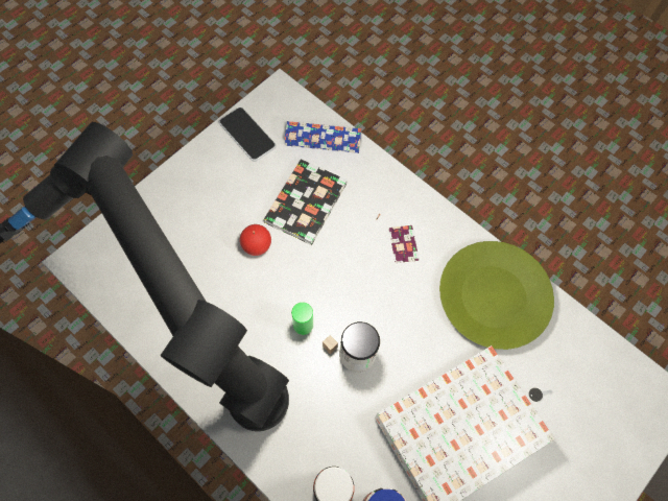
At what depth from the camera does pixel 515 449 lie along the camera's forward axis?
111.8cm

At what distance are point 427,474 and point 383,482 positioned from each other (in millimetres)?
93

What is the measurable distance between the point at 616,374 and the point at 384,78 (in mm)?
1808

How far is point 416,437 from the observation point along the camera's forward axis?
112.2 cm

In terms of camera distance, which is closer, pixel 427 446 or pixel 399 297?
pixel 427 446

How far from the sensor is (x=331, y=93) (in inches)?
104.64

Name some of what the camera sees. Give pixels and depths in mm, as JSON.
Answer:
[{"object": "box", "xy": [463, 429], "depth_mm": 1130}, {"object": "plate", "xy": [497, 294], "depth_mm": 1291}, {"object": "jar", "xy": [333, 484], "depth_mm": 1028}, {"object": "cylinder", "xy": [303, 317], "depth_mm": 1176}]

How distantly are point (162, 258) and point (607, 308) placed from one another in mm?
1877

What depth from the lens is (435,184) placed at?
97.99 inches

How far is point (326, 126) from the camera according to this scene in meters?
1.409

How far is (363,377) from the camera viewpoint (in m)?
1.220

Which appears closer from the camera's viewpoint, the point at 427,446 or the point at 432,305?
the point at 427,446

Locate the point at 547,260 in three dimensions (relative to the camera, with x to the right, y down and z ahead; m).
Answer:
(0.825, 0.038, 2.365)

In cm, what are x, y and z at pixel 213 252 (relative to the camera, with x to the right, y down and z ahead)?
(-26.0, 0.3, 132.1)

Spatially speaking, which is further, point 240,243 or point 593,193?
point 593,193

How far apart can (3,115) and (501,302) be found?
227.4 cm

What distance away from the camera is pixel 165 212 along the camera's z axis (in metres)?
1.356

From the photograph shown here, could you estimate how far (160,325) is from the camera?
4.115 feet
